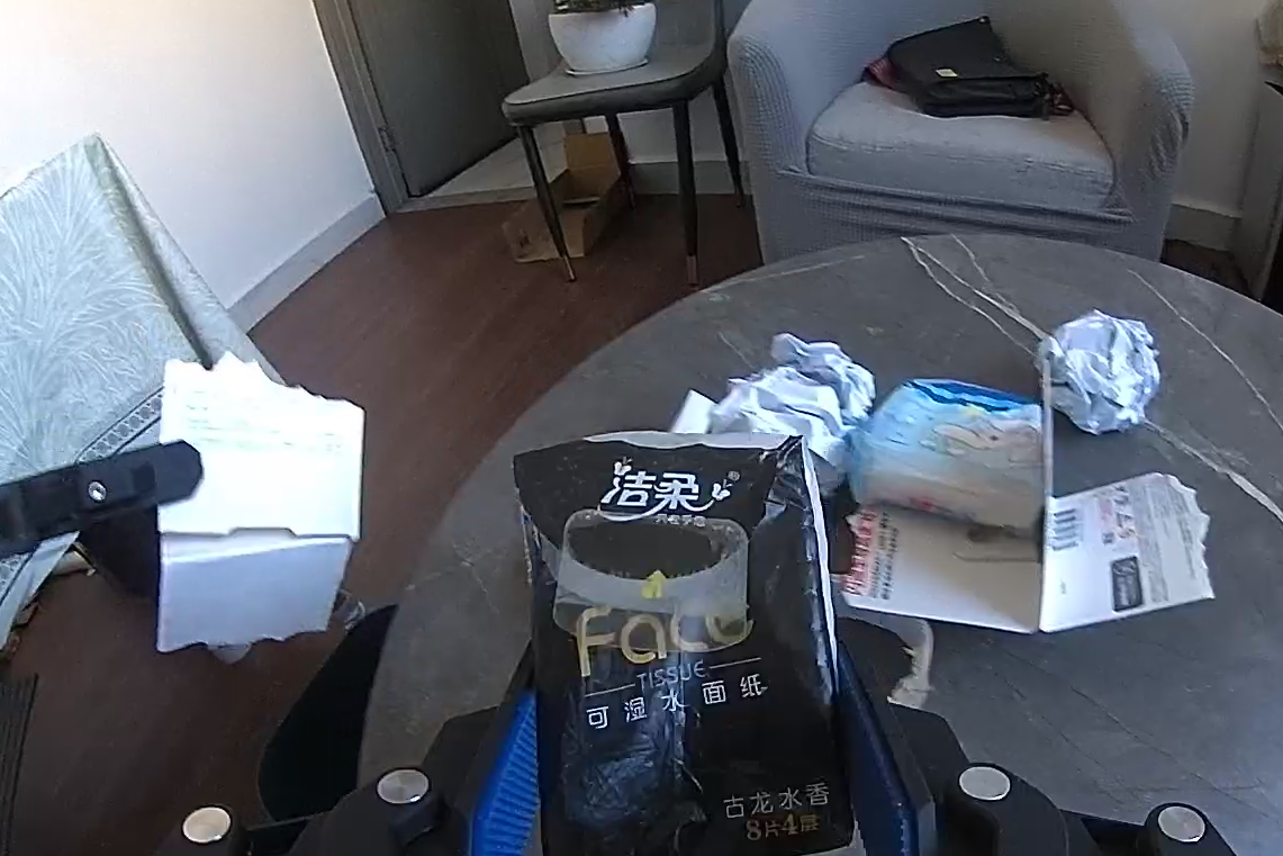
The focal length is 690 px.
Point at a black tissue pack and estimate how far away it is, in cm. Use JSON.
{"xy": [681, 660], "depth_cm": 10.5}
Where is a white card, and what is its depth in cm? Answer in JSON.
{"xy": [260, 503], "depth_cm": 19.6}
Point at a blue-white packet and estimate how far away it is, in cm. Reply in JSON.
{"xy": [954, 452], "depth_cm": 20.7}
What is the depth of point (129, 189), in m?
0.410
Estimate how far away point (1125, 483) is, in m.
0.197
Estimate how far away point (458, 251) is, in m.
1.754
